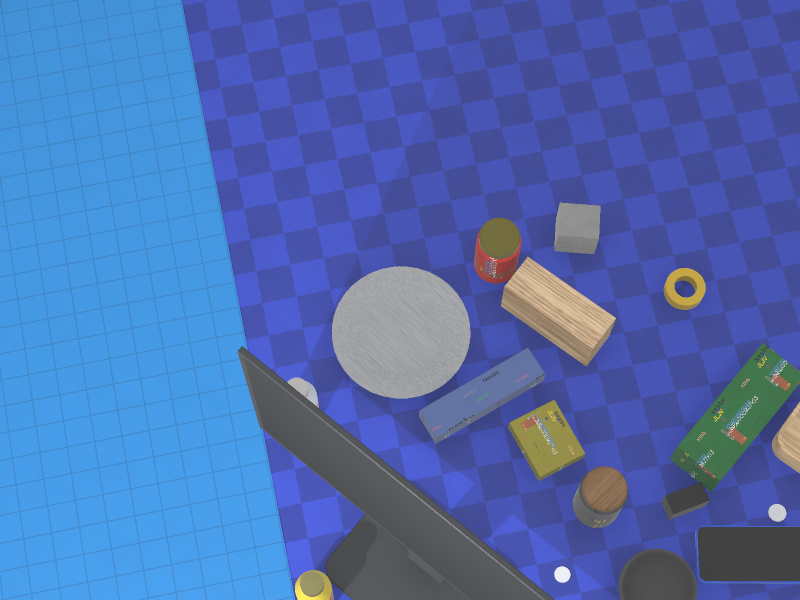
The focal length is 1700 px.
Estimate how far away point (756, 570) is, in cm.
227.0
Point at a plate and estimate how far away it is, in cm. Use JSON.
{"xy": [401, 332], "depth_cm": 238.1}
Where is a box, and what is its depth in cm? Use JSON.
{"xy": [546, 440], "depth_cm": 230.8}
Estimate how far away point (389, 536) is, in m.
2.282
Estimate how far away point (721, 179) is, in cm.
246.2
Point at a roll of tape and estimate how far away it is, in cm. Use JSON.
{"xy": [681, 300], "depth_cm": 238.2}
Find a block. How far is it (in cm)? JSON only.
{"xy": [685, 500], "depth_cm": 226.9}
